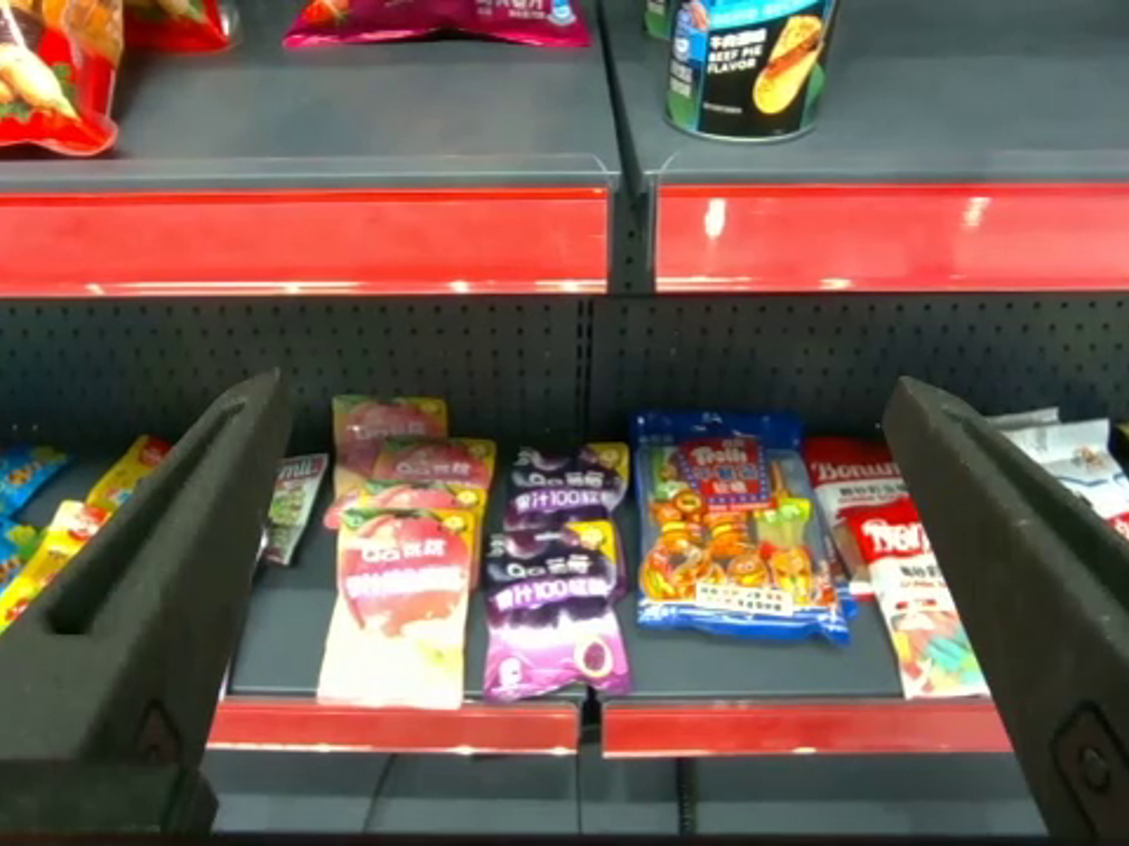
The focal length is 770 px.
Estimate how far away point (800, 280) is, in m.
0.298
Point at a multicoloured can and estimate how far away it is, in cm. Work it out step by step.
Pixel: (749, 43)
Endpoints: (669, 70), (824, 70)
Span in the image = 824 - 669 = 155 px
Physical span ≈ 6.2 cm
Distance = focal length × physical span / span in the image = 770 × 6.2 / 155 = 30.8 cm
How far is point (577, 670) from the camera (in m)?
0.580
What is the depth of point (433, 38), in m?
0.439
